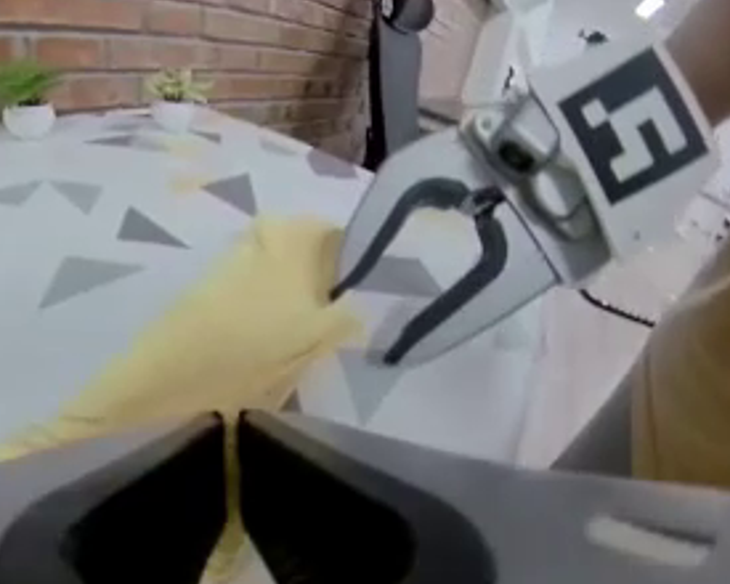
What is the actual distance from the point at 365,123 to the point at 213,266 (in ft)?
4.090

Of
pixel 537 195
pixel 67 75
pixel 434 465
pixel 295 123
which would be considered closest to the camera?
pixel 434 465

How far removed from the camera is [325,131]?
1.131 metres

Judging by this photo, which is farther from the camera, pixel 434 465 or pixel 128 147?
pixel 128 147

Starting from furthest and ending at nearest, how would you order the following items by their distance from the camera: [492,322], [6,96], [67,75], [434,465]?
[67,75], [6,96], [492,322], [434,465]

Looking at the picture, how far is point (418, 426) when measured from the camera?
22.7 cm

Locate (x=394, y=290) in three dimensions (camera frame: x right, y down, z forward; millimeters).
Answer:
(23, -1, 331)

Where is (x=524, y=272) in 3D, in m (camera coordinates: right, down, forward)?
(0.082, -0.009, 0.215)

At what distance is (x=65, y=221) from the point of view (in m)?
0.242

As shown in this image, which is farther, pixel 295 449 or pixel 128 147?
pixel 128 147

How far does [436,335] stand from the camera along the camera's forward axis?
22.3 centimetres

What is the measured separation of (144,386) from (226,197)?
9.60 inches

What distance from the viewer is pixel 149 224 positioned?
0.927ft

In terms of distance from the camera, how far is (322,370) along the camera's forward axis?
0.234 m

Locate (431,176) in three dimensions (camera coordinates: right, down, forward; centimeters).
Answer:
(3.6, -5.9, 21.0)

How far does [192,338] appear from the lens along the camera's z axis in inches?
7.92

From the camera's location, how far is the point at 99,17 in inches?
14.48

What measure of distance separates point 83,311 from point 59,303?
0.055 feet

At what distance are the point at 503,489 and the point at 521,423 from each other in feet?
0.677

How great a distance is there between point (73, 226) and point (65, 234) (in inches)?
0.53

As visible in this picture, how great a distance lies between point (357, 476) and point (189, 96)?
1.773 feet

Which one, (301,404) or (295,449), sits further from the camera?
(301,404)

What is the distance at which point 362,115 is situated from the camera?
1312mm
